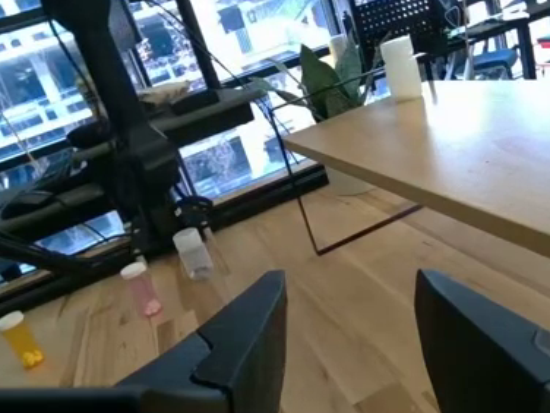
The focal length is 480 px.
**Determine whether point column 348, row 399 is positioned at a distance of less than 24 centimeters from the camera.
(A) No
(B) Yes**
(A)

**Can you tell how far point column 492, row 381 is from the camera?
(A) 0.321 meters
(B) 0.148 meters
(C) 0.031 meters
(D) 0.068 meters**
(D)

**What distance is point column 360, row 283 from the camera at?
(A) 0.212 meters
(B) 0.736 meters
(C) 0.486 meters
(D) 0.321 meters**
(C)

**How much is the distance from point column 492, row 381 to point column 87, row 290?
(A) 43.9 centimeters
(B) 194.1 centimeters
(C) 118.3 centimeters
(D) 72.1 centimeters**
(D)

